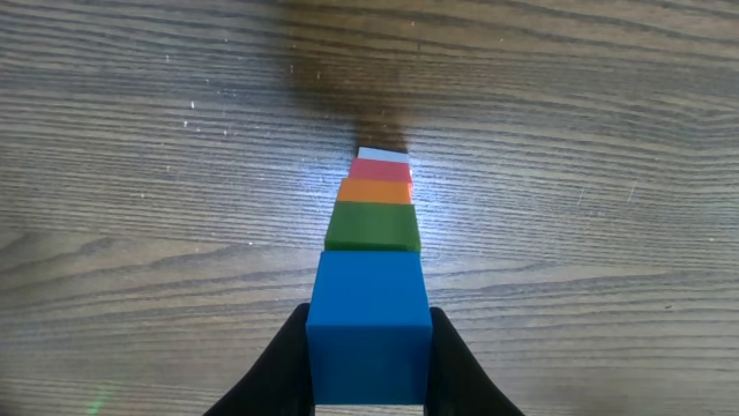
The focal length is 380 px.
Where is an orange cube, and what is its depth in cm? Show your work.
Pixel: (360, 190)
Endpoints: (340, 189), (410, 192)
Apparent size = √((410 - 340)² + (192 - 189)²) = 70 px
Physical size ≈ 2.5 cm
Depth = focal length × physical size / apparent size = 380 × 2.5 / 70 = 13.6 cm
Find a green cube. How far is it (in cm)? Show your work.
Pixel: (371, 225)
Endpoints: (329, 225), (417, 227)
Apparent size = √((417 - 329)² + (227 - 225)²) = 88 px
Physical size ≈ 2.5 cm
Depth = focal length × physical size / apparent size = 380 × 2.5 / 88 = 10.8 cm
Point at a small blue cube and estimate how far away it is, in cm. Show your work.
Pixel: (367, 327)
Endpoints: (306, 327), (431, 327)
Apparent size = 431 - 306 = 125 px
Physical size ≈ 2.5 cm
Depth = focal length × physical size / apparent size = 380 × 2.5 / 125 = 7.6 cm
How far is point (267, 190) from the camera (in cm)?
20.8
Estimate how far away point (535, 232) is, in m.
0.213
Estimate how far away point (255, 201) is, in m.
0.211
